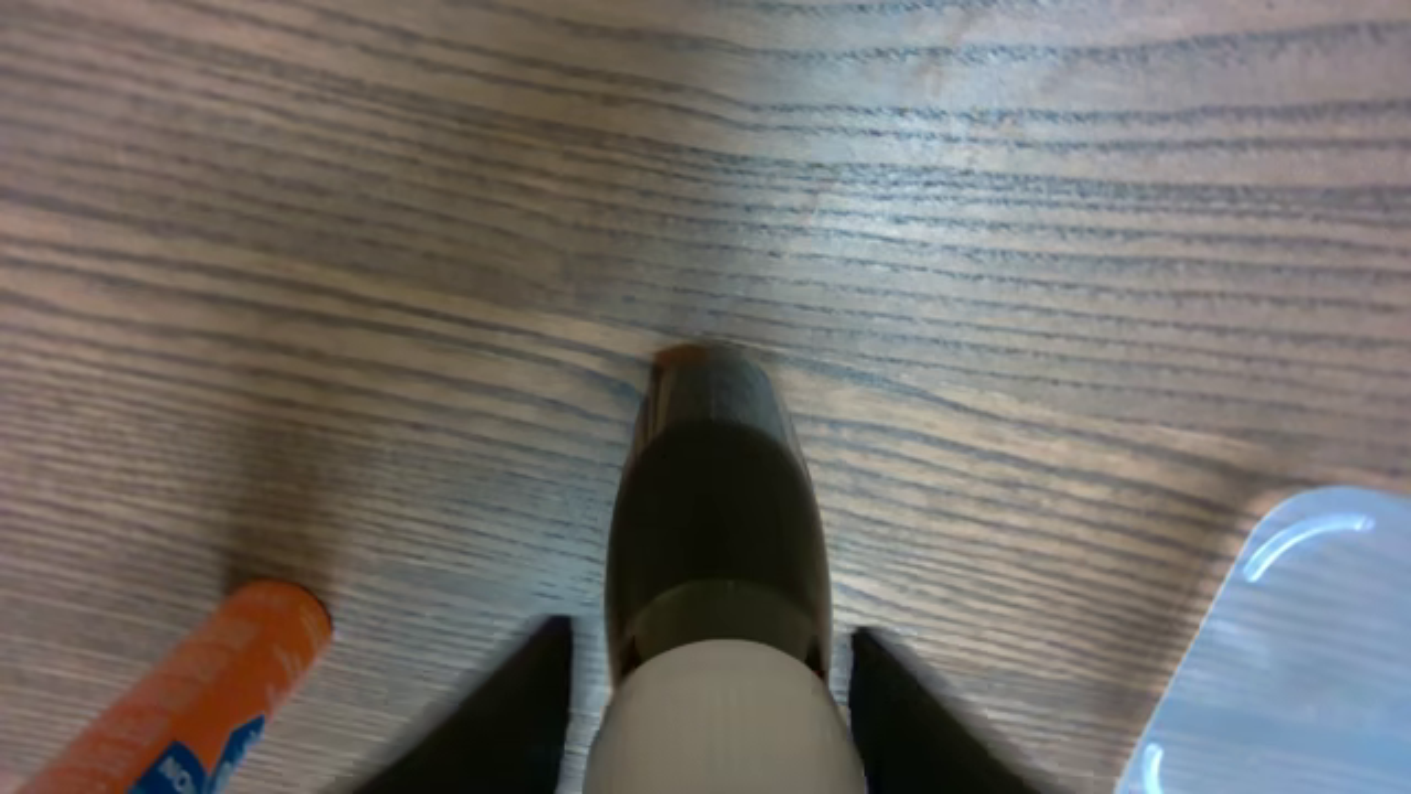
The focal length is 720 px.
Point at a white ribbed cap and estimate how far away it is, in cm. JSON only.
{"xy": [722, 724], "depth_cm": 6.9}
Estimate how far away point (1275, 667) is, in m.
0.187
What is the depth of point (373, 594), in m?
0.181
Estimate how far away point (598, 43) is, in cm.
14.2
